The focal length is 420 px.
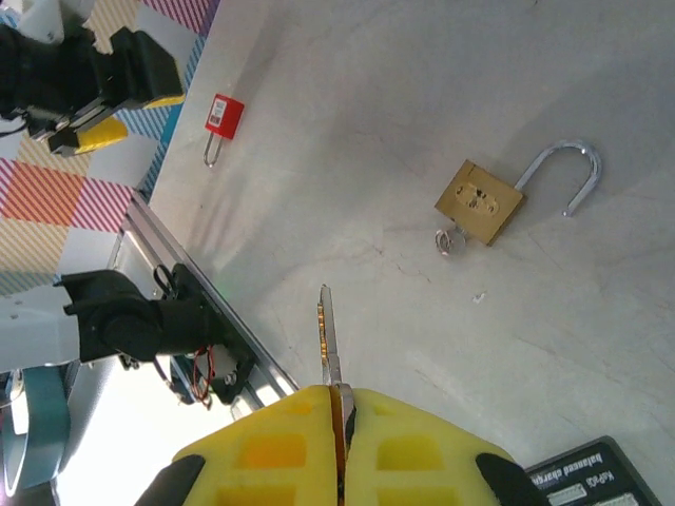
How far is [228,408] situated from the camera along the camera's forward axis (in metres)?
0.448

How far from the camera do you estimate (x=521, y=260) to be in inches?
10.42

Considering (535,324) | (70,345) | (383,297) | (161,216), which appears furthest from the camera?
(161,216)

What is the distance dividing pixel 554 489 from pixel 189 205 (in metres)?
0.495

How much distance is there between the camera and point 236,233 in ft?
1.556

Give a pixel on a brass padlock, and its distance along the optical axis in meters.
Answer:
(480, 203), 0.270 meters

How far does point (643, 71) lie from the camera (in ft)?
0.761

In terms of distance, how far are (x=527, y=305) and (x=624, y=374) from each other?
0.061 m

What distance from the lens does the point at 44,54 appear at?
29.6 centimetres

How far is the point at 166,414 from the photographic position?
0.533m

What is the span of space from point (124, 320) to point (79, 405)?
47.1 cm

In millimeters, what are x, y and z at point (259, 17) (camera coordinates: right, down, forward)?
(-87, -285, 493)

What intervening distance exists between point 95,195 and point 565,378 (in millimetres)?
674

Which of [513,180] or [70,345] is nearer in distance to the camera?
[513,180]

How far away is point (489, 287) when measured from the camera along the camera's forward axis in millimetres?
276

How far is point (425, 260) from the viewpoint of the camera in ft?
1.018

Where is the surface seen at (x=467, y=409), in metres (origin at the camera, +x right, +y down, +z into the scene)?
(0.091, 0.104, 0.276)

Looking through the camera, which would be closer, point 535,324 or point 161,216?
point 535,324

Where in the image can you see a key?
(328, 332)
